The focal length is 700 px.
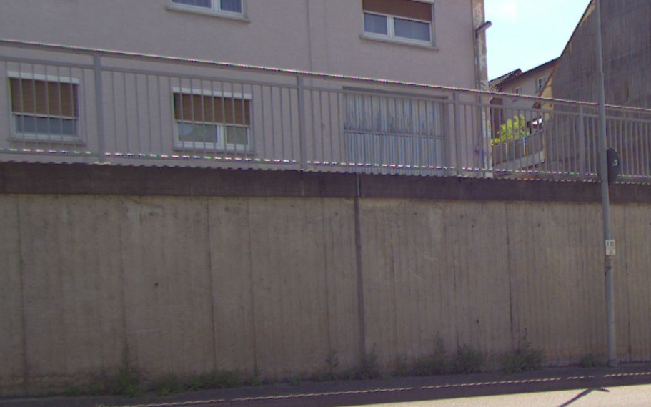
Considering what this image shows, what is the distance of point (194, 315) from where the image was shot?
29.5 feet

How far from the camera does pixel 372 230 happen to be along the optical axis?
997cm

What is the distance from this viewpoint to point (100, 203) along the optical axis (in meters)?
8.80

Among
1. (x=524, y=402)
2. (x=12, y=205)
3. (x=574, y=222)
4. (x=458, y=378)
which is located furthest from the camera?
(x=574, y=222)

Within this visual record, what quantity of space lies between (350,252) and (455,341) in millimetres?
2091

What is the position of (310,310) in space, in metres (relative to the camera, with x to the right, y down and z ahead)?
(-0.18, 1.38, 9.53)

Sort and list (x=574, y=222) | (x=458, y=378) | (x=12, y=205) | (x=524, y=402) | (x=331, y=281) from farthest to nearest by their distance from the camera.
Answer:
1. (x=574, y=222)
2. (x=331, y=281)
3. (x=458, y=378)
4. (x=12, y=205)
5. (x=524, y=402)

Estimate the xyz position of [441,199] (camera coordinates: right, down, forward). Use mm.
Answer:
(1728, -56, 10410)

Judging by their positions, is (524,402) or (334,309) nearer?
(524,402)

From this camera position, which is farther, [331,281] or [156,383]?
[331,281]

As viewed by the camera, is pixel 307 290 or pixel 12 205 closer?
pixel 12 205

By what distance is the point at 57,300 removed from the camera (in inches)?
337

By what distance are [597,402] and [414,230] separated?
357 cm

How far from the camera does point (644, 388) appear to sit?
9.06m

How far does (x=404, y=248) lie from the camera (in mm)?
10082

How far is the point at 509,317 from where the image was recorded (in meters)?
10.6

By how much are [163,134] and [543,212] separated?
9.01 meters

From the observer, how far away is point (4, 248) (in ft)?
27.7

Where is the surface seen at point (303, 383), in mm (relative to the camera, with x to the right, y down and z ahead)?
(-268, 2159, 8810)

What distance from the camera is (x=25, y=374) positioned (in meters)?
8.34

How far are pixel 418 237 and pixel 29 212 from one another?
4823 millimetres

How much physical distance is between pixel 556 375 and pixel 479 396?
1748 mm

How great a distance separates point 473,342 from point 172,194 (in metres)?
4.70
